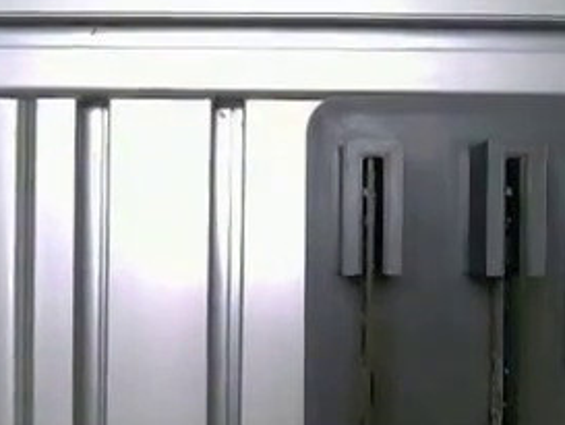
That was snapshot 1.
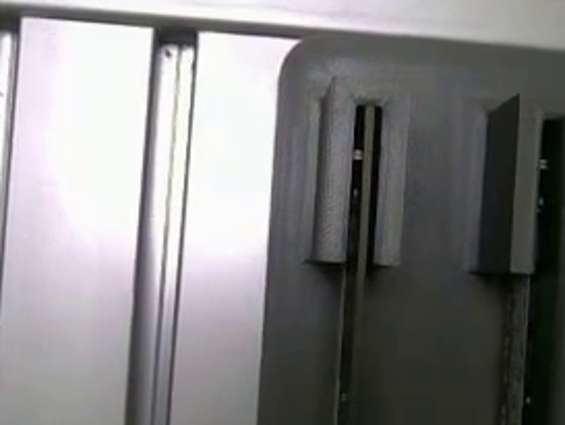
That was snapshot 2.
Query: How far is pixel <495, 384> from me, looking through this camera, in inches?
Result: 6.8
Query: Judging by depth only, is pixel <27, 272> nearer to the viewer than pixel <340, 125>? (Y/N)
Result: N
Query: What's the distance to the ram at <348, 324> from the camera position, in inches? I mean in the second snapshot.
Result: 6.7
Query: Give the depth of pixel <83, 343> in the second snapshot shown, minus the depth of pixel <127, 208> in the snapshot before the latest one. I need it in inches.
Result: -2.3
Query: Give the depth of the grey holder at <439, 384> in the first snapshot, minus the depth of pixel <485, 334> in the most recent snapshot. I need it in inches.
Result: 2.0
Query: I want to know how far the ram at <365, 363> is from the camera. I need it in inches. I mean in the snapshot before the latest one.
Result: 8.8
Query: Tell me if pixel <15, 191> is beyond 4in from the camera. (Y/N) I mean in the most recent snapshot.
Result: Y
